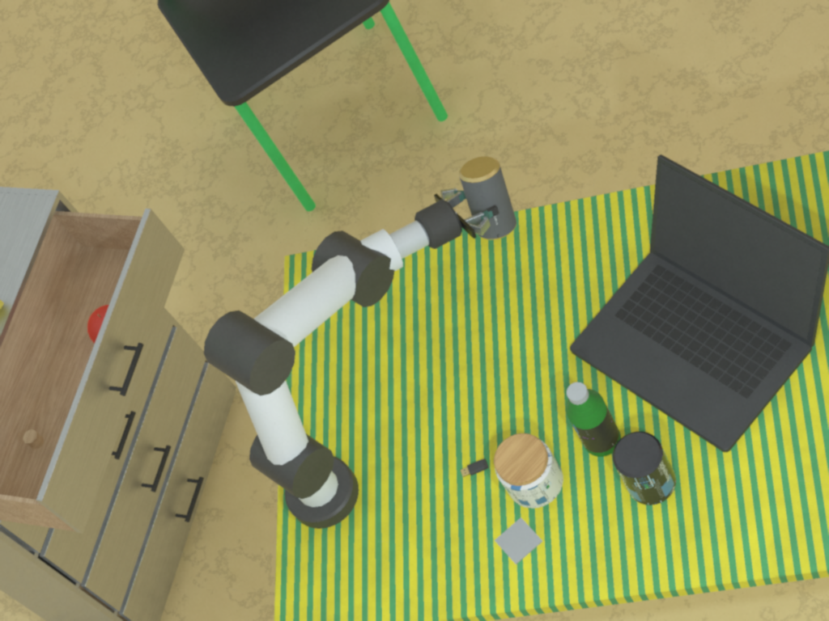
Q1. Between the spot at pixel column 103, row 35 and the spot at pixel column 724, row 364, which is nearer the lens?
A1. spot at pixel column 724, row 364

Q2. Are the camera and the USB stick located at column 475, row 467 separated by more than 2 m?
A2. Yes.

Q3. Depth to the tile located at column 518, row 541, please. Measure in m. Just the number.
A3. 2.57

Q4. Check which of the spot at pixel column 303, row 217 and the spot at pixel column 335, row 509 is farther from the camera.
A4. spot at pixel column 303, row 217

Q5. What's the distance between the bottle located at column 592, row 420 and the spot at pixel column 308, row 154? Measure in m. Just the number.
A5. 1.79

